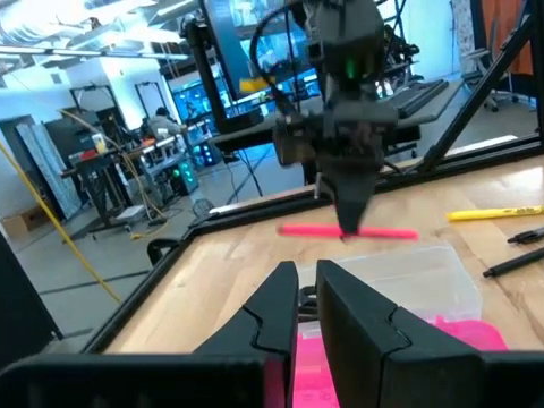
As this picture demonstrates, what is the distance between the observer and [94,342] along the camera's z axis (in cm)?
49.0

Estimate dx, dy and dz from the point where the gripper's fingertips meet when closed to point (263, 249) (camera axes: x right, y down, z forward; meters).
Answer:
(-0.024, 0.061, 0.538)

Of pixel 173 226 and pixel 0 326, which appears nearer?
pixel 0 326

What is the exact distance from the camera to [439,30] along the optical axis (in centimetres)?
444.3

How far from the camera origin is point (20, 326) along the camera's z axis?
2.07 meters

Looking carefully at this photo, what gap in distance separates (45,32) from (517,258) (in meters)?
5.41

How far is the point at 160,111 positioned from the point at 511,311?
5080 millimetres

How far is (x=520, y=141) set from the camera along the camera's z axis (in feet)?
2.30

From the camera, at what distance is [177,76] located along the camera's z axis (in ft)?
16.41

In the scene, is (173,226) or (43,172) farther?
(43,172)

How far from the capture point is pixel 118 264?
3.21m

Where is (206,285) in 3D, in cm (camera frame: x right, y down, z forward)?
(-10.4, 13.0, 58.5)

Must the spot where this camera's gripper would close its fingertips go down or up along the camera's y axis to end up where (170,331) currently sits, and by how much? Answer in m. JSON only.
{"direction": "down", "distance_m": 0.151}

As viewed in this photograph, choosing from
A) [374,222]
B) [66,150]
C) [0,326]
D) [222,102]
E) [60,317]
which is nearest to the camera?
[374,222]

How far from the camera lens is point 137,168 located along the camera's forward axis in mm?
4328

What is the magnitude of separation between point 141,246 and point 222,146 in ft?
8.24

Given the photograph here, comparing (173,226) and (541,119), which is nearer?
(541,119)

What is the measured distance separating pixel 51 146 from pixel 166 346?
5.08m

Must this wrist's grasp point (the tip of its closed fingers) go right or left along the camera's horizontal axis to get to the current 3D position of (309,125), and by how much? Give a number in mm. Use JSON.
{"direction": "right", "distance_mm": 29}

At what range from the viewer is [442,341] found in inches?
2.34

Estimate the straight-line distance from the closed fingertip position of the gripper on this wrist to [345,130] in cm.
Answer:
24.4

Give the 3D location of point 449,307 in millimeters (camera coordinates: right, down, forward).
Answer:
(176, 103, 363)

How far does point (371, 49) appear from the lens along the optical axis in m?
0.35

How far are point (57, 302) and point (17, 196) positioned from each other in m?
2.67

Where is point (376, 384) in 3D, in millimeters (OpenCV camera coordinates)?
(18, 31, 61)

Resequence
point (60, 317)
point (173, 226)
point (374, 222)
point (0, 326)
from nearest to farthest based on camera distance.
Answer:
point (374, 222) → point (0, 326) → point (60, 317) → point (173, 226)

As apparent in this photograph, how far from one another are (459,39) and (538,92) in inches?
179.31
